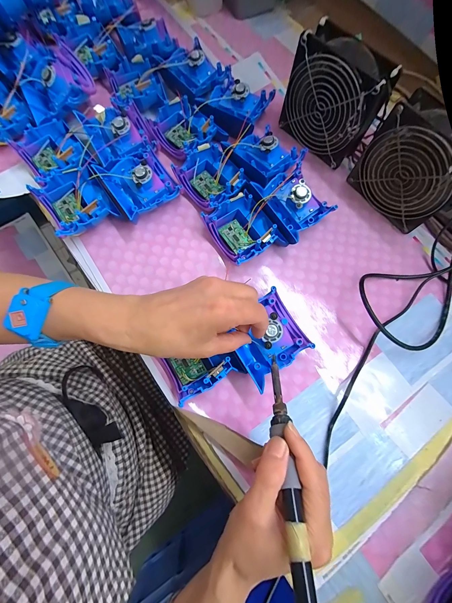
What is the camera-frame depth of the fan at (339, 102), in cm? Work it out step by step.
Edges: (362, 41), (297, 141)
Real size across the view ~ 16.0 cm
Size in the image = sqrt((362 - 297)**2 + (141 - 41)**2) = 119 px
Focal length ~ 260 px
Distance = focal length * real size / size in the image = 260 * 16.0 / 119 = 35.0 cm
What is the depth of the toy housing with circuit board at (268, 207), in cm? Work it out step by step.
Edges: (216, 244), (310, 189)
Real size across the view ~ 14.4 cm
Size in the image = sqrt((310 - 216)**2 + (244 - 189)**2) = 109 px
Distance = focal length * real size / size in the image = 260 * 14.4 / 109 = 34.3 cm
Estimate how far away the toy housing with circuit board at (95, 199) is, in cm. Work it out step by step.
Edges: (42, 210), (171, 177)
Real size across the view ~ 17.3 cm
Size in the image = sqrt((171 - 42)**2 + (210 - 177)**2) = 133 px
Distance = focal length * real size / size in the image = 260 * 17.3 / 133 = 33.8 cm
